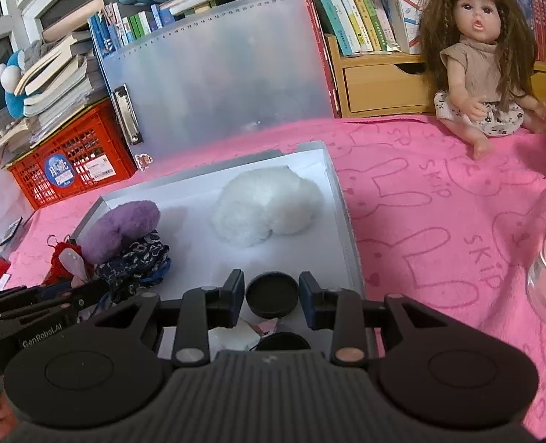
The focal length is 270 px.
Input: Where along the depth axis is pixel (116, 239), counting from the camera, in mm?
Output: 199 mm
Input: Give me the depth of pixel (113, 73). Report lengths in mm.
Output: 328 mm
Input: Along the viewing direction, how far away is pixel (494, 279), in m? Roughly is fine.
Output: 0.14 m
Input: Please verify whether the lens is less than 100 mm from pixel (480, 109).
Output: No
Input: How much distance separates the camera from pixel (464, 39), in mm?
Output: 225 mm
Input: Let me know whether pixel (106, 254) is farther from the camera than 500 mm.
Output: No
